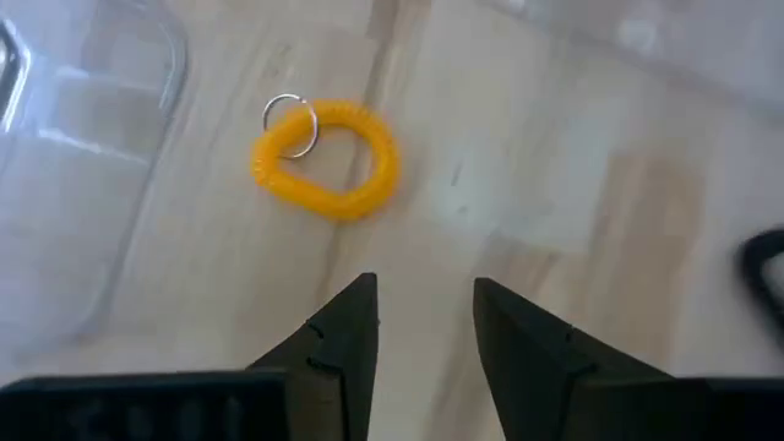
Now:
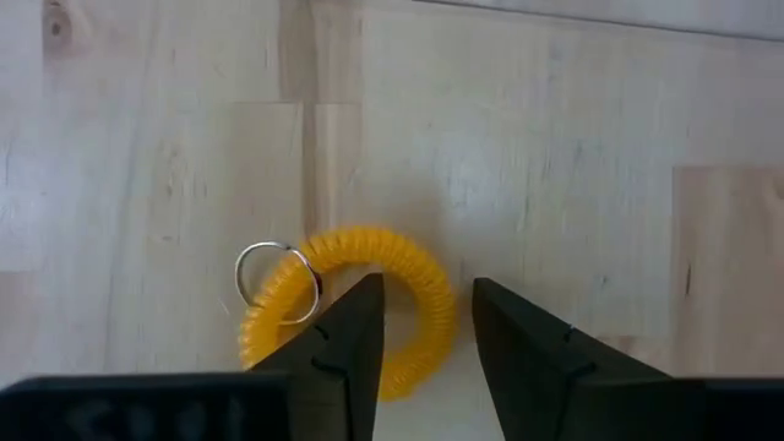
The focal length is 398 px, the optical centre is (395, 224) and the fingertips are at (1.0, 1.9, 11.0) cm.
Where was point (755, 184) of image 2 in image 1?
[665, 174]
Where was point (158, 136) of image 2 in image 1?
[281, 37]
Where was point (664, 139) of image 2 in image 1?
[608, 132]
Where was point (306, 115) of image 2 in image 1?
[380, 51]
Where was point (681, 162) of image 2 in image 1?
[616, 149]
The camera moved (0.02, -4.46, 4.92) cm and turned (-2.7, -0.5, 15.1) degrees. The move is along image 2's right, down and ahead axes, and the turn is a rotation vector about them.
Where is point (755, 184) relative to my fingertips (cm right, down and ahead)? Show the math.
Same point in image 1: (665, 174)
Lens distortion: small
Without the rotation = (665, 174) rotated by (2.7, 0.5, -15.1) degrees = (648, 84)
Disparity in x = 648 - 755 = -107 px
Pixels from centre = 648 - 395 = 253 px
Depth = (focal length * move right - pixels from centre * move ahead) / disparity = (398 * 0.02 - 253 * 4.92) / (-107) = (7.96 - 1244.76) / (-107) = -1236.8 / (-107) = 11.6 cm
Right of the camera: about 10.7 cm
Down from the camera: about -1.2 cm
From the fingertips = (right, down, depth) - fingertips = (10.7, -1.2, 11.6) - (1.0, 1.9, 11.0) = (9.7, -3.1, 0.6) cm
Would closing now pinch that exact spot? no
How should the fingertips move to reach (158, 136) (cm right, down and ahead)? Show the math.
Same point in image 1: (281, 37)
Lens distortion: small
Without the rotation = (281, 37) rotated by (2.7, 0.5, -15.1) degrees = (234, 51)
Disparity in y = 51 - 136 = -85 px
Pixels from centre = 51 - 224 = -173 px
Depth = (focal length * move down - pixels from centre * move ahead) / disparity = (398 * (-4.46) - (-173) * 4.92) / (-85) = (-1775.08 - (-851.16)) / (-85) = -923.92 / (-85) = 10.9 cm
Right of the camera = (x - centre x) * depth / focal length = (158 - 395) * 10.9 / 398 = -6.5 cm
Down from the camera = (y - centre y) * depth / focal length = (136 - 224) * 10.9 / 398 = -2.4 cm
From the fingertips = (right, down, depth) - fingertips = (-6.5, -2.4, 10.9) - (1.0, 1.9, 11.0) = (-7.5, -4.3, -0.1) cm
Would closing now pinch that exact spot? no
